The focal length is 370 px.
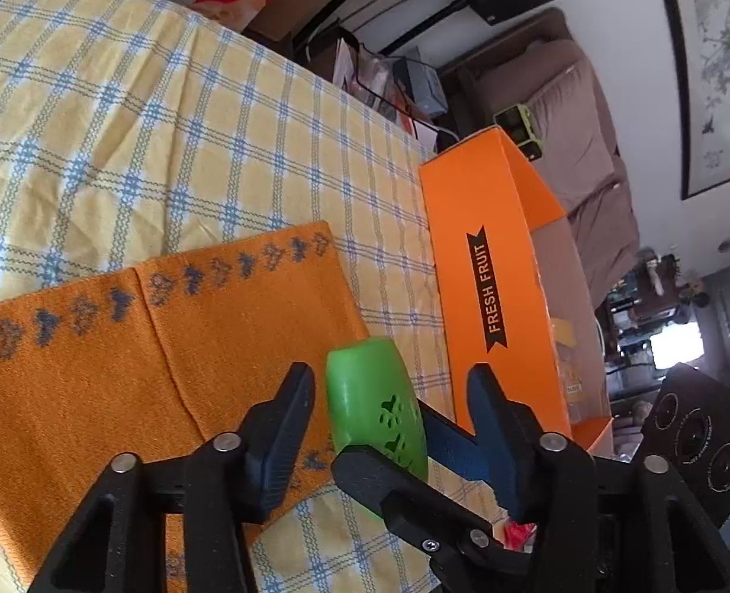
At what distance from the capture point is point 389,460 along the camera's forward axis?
103mm

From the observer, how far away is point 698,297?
2.819 m

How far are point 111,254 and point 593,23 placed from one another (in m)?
1.266

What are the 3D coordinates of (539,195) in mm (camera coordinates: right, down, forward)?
(217, -126, 410)

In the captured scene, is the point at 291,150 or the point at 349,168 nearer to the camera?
the point at 291,150

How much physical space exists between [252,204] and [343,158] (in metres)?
0.099

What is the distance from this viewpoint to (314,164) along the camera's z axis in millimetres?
236

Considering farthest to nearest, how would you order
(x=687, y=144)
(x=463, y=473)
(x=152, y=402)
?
(x=687, y=144), (x=463, y=473), (x=152, y=402)

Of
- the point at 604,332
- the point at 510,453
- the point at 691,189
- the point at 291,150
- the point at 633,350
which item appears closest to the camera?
the point at 510,453

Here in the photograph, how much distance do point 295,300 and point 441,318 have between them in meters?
0.155

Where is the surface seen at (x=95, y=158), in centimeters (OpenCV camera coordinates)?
(-12.5, -6.0, 12.5)

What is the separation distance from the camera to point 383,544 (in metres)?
0.183

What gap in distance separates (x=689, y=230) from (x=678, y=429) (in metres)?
3.045

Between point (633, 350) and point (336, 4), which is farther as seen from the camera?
point (633, 350)

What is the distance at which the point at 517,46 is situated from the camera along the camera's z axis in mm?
796

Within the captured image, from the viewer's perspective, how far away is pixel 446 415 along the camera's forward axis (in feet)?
0.882

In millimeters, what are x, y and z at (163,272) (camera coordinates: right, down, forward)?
(-84, -9, 135)

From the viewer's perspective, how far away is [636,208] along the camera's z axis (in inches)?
66.37

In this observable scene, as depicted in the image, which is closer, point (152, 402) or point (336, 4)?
point (152, 402)

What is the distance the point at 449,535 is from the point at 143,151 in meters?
0.200

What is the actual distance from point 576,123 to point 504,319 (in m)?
0.905

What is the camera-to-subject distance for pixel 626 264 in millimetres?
1684

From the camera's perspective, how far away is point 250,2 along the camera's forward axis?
0.338m
